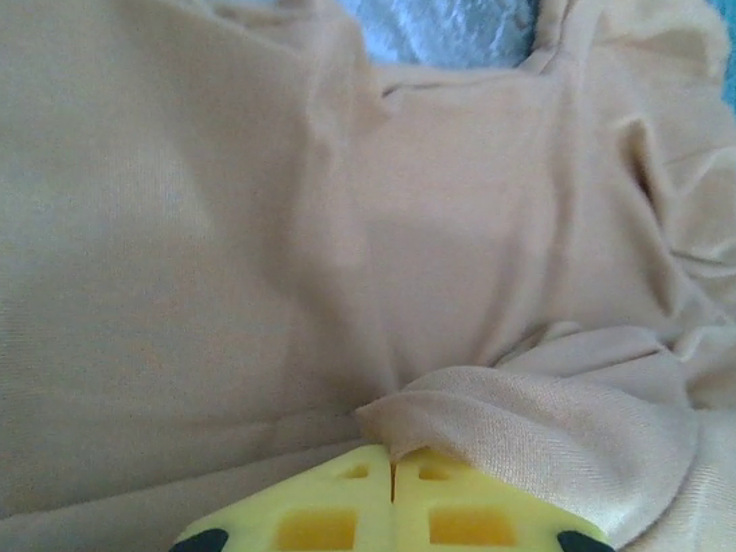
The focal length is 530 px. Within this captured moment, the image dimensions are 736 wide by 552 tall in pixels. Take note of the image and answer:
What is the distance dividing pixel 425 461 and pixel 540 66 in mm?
136

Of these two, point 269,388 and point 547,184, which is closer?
point 269,388

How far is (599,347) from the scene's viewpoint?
0.156 metres

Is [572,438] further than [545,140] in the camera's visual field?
No

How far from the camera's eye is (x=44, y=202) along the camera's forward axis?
0.277 ft

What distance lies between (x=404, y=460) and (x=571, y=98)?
14.2 centimetres

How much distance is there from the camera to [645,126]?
194 mm

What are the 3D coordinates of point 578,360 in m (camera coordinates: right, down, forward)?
(0.061, 0.024, 0.150)

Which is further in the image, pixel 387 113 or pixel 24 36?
pixel 387 113

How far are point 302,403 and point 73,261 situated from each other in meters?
0.053

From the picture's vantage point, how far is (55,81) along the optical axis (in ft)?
0.284

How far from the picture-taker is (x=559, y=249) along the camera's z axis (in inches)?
6.75

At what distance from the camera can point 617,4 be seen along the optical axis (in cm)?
19.3

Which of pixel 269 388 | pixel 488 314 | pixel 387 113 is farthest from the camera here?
pixel 488 314

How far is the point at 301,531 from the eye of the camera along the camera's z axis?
0.234 feet

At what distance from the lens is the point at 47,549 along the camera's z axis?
0.084 metres

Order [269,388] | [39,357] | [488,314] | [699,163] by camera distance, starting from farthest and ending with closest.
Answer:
1. [699,163]
2. [488,314]
3. [269,388]
4. [39,357]

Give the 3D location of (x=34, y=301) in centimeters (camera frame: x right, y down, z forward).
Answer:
(-5.2, 0.4, 8.3)

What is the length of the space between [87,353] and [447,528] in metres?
0.063

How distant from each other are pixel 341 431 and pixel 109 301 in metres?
0.054

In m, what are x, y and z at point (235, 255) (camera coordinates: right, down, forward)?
(-0.026, -0.004, 0.105)

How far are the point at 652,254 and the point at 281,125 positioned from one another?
0.162 m

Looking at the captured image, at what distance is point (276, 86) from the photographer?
0.106 meters
